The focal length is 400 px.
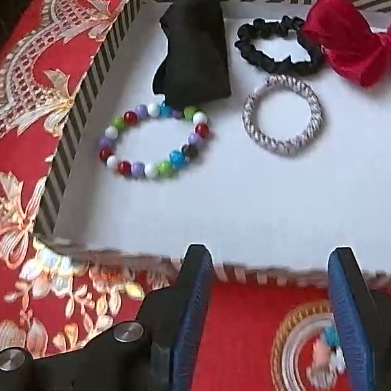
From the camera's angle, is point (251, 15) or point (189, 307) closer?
point (189, 307)

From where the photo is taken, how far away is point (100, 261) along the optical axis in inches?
8.67

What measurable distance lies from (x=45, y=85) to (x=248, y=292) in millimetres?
241

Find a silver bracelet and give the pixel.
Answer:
(283,117)

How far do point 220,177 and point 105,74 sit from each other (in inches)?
4.58

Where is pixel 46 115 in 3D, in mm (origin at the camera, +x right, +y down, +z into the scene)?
(-122, -61, 303)

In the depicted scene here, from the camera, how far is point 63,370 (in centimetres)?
8.0

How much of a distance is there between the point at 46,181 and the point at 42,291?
0.070 m

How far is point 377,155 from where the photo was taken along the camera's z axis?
238mm

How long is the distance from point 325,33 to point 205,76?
0.306 feet

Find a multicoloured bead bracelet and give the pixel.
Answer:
(153, 148)

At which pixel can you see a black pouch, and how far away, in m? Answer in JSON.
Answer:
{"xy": [195, 56], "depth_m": 0.258}

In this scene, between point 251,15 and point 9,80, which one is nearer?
point 251,15

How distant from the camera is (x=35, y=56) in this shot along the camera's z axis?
0.342 m

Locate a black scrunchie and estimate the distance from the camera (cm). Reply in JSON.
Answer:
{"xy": [276, 45], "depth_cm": 29.5}

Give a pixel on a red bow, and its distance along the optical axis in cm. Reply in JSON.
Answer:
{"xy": [370, 42], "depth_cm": 25.7}

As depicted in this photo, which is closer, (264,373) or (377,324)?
(377,324)

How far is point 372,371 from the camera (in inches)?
2.72

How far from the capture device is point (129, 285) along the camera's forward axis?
9.04 inches

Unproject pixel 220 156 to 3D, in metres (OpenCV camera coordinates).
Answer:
(0.016, -0.025, 0.256)

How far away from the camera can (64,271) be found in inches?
9.47

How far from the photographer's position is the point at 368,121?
0.250 m
